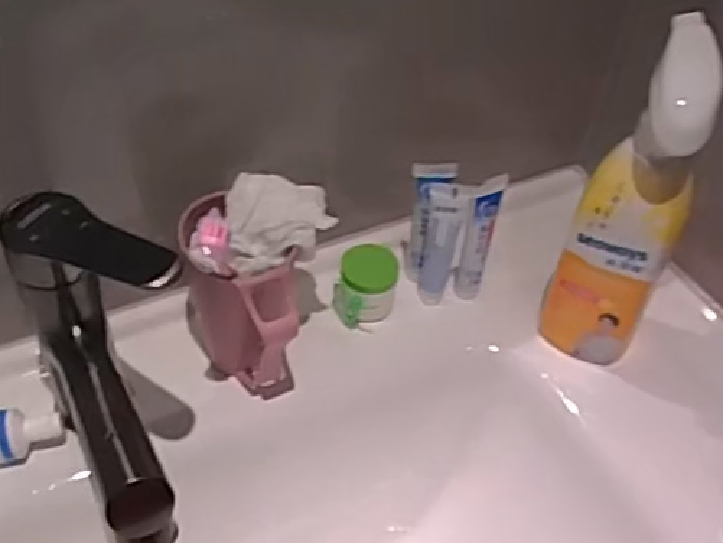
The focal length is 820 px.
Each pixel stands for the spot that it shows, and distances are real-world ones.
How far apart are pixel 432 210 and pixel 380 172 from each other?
0.151m

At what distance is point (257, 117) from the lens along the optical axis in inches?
26.09

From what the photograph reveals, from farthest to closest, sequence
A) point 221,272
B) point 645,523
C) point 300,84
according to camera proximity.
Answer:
point 300,84, point 645,523, point 221,272

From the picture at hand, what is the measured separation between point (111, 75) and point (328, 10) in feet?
0.602

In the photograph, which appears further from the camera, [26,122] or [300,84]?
[300,84]

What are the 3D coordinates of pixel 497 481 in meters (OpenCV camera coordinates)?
(0.099, 0.154, 0.605)

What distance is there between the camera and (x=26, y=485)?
1.874 ft

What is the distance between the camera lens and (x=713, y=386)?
1.998ft

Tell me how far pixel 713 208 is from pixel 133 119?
45.1 centimetres

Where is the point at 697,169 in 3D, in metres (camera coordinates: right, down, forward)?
(0.262, -0.079, 0.651)

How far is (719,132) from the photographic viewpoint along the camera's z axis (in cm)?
63.0

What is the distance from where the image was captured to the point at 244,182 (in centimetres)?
52.1

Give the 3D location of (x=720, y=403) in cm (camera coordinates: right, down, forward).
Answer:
(25.7, 9.5, 59.7)

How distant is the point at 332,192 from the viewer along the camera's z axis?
0.705 metres

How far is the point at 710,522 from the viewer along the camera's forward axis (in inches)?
20.73

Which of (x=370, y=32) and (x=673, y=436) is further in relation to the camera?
(x=370, y=32)

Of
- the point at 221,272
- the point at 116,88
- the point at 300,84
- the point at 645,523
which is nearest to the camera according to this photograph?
the point at 221,272

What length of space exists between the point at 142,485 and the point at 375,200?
41.6cm

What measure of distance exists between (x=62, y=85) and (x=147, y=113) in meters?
0.067

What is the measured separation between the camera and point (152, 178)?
0.622 meters

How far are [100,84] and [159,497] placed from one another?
344 millimetres

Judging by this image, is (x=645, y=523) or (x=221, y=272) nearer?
(x=221, y=272)

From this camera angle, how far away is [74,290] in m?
0.448
